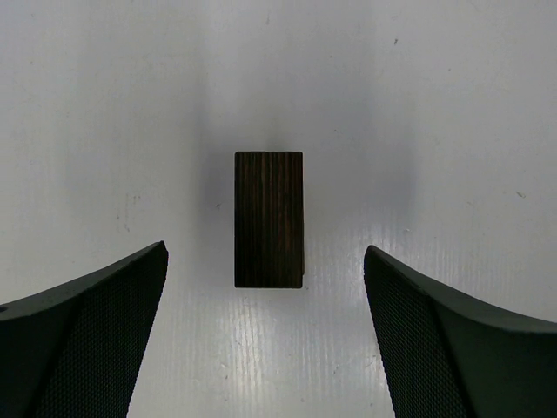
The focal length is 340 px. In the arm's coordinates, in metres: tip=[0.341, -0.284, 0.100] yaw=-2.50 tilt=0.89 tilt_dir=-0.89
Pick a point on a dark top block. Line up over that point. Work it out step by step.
Dark top block: pixel (269, 219)
Spot straight below the gripper: (263, 251)
Error right in the image ~ 0.002 m
Error up in the image ~ 0.015 m
Image right, in the arm's axes = (cos(yaw), sin(yaw)) = (cos(-2.50), sin(-2.50)) = (-0.801, -0.598)
Image up, in the arm's axes = (-sin(yaw), cos(yaw)) = (0.598, -0.801)
Move = error right * image right + error up * image up = 0.002 * (-0.801, -0.598) + 0.015 * (0.598, -0.801) = (0.007, -0.013) m
New position = tip + move = (0.341, -0.284) + (0.007, -0.013) = (0.348, -0.297) m
Length of the move = sqrt(0.007**2 + (-0.013)**2) = 0.015 m
Already lined up (within 0.02 m)? 0.015 < 0.02, so yes
